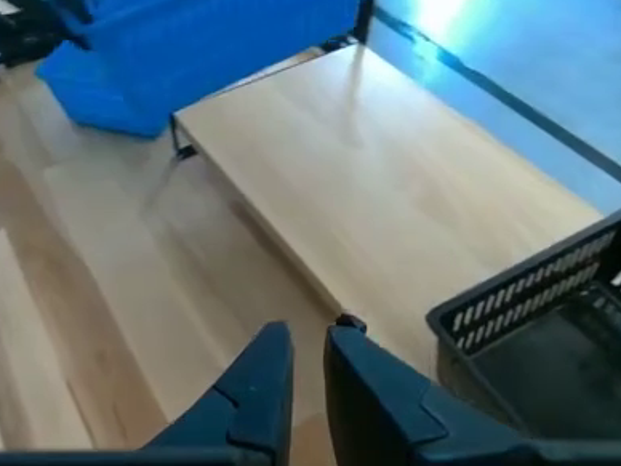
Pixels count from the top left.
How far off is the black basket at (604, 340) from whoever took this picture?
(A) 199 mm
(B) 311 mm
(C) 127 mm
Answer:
(B) 311 mm
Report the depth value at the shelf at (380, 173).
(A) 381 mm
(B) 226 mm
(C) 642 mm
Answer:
(A) 381 mm
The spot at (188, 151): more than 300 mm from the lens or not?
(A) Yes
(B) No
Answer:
(A) Yes
